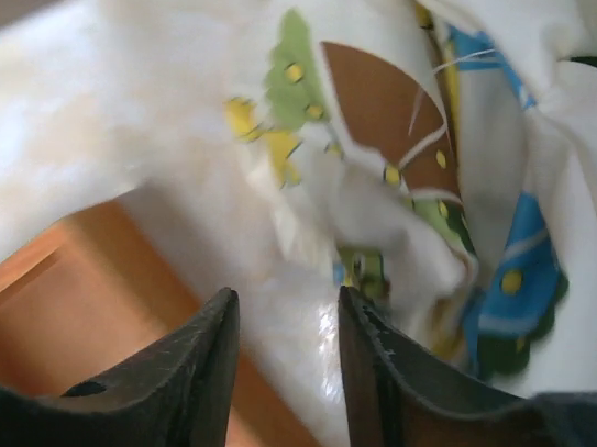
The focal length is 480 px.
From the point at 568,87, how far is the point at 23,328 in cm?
20.4

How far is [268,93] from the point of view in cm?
12.9

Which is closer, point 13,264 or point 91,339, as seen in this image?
point 13,264

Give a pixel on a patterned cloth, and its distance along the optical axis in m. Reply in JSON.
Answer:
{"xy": [540, 163], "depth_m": 0.096}

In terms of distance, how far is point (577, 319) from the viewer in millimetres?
91

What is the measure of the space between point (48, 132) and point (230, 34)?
0.255 feet

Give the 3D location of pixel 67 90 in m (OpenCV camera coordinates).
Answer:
(-0.086, -0.050, 0.177)

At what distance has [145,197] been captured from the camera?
18.6 cm

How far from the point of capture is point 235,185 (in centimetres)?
18.6

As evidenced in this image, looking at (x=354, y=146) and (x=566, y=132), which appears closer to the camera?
(x=566, y=132)

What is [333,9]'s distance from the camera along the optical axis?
11.8 centimetres

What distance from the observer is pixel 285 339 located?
0.198 metres

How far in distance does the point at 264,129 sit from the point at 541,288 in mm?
81

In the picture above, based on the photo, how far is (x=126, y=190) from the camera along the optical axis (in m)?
0.185

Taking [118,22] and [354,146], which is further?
[118,22]

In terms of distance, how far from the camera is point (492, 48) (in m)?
0.110

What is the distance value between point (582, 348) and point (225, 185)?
0.132m

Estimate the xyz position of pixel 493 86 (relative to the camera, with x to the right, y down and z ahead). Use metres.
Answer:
(0.046, -0.033, 0.113)
